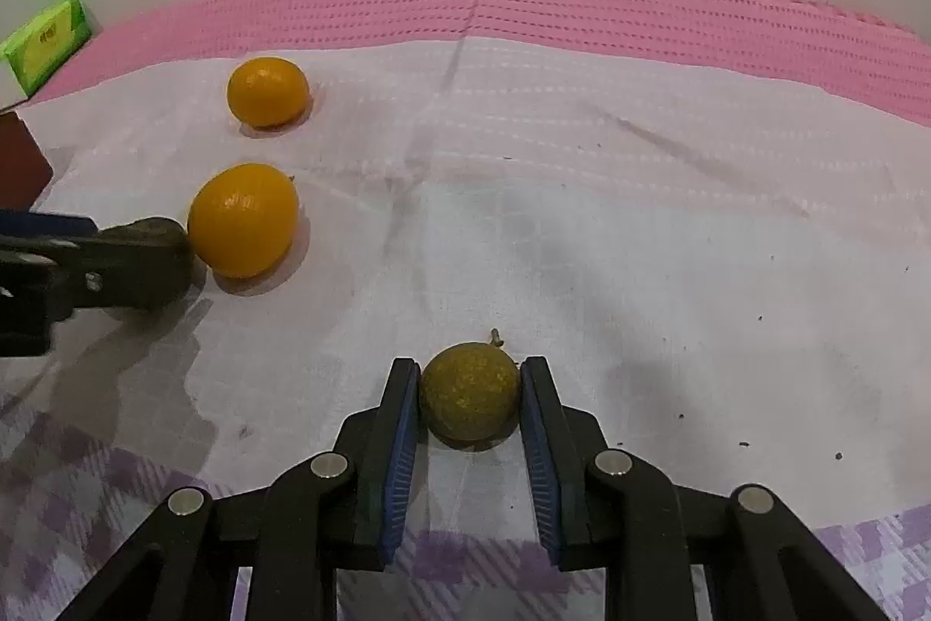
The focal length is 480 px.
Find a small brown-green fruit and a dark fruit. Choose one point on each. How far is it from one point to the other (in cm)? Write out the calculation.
Small brown-green fruit: pixel (469, 395), depth ≈ 10.2 cm
Dark fruit: pixel (160, 228), depth ≈ 14.2 cm
Gap in the image plane ≈ 11.4 cm
Depth gap = 14.2 - 10.2 = 4.0 cm
Straight-line distance = √(gap in the image plane² + depth gap²) = √(11.4² + 4.0²) = 12.1 cm
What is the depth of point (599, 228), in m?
0.161
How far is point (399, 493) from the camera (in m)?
0.082
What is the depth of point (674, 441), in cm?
11.4
